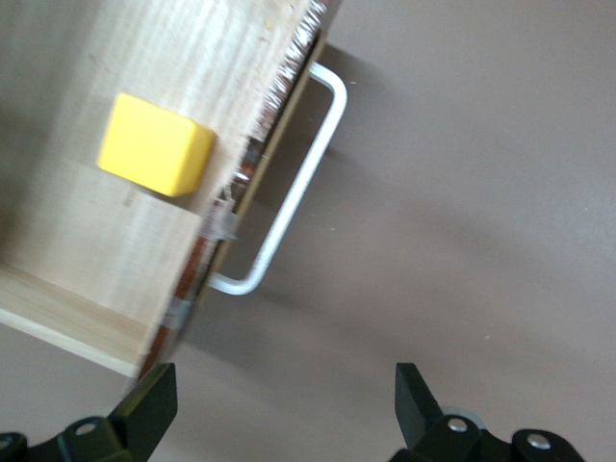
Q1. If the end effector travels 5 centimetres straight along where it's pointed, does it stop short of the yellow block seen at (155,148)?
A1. yes

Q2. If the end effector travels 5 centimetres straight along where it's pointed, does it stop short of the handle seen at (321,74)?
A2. yes

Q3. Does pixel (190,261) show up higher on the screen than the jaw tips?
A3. Yes.

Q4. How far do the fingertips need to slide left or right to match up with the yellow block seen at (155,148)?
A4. Probably 0.09 metres to the left.

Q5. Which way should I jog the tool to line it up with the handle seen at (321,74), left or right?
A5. Easy: right.

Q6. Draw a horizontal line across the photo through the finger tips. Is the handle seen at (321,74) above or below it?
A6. In the photo, the handle seen at (321,74) is above the finger tips.

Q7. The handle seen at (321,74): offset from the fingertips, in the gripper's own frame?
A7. Shift 0.02 metres to the right, 0.16 metres up and 0.09 metres forward.

